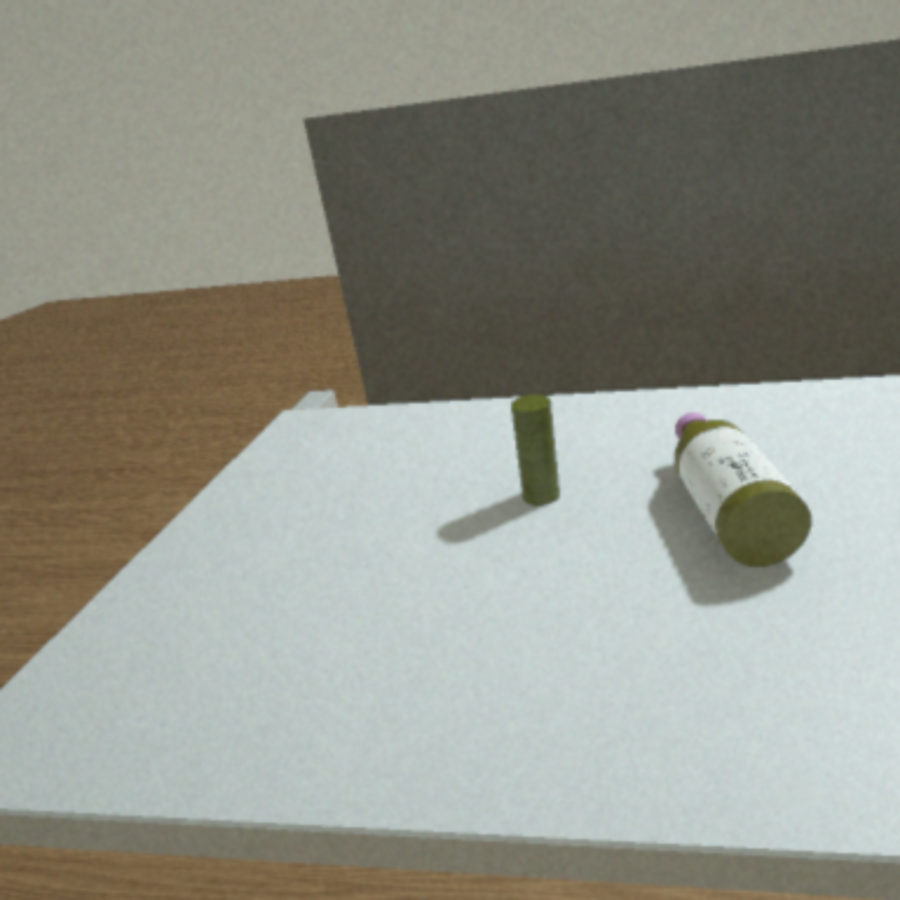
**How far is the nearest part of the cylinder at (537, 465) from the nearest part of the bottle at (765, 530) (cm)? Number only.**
9.5

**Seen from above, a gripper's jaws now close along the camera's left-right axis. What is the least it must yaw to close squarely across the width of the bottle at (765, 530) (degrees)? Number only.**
5

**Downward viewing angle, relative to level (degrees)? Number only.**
26

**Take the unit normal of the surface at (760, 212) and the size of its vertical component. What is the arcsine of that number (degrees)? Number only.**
0

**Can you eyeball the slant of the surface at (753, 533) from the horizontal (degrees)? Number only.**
90

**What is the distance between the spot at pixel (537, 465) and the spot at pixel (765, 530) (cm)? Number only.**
18.4

